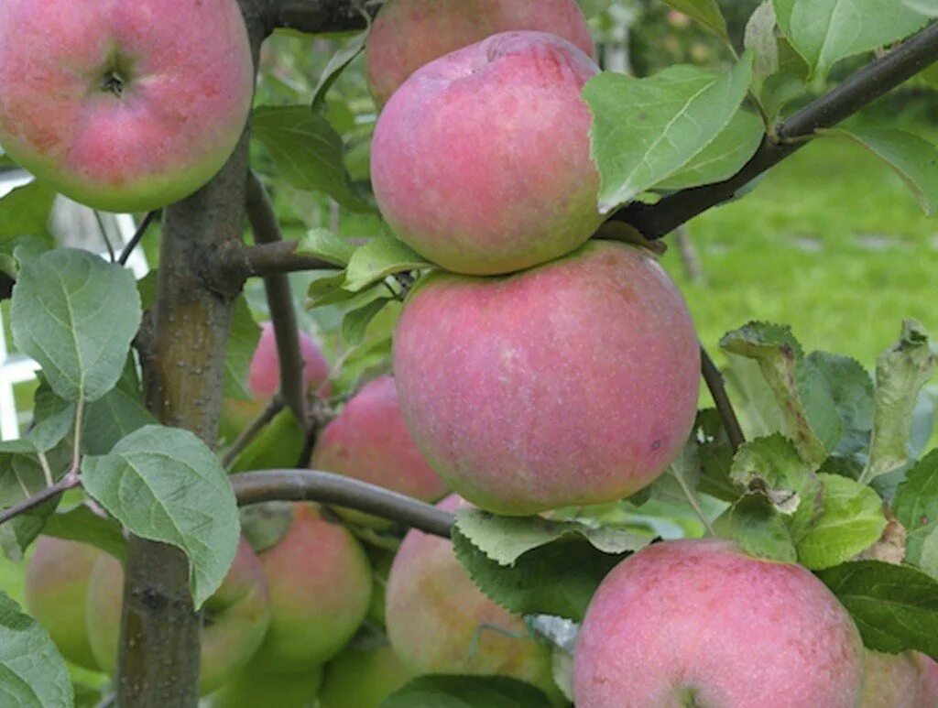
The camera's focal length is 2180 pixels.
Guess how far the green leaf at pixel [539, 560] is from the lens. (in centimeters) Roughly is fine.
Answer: 61
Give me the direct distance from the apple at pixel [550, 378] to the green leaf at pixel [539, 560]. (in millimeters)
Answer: 77
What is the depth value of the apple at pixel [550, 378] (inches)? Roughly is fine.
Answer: 22
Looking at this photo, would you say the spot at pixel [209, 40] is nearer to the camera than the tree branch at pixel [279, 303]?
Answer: Yes.
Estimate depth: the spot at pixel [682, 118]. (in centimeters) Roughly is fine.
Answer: 51
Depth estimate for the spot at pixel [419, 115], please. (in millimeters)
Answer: 560
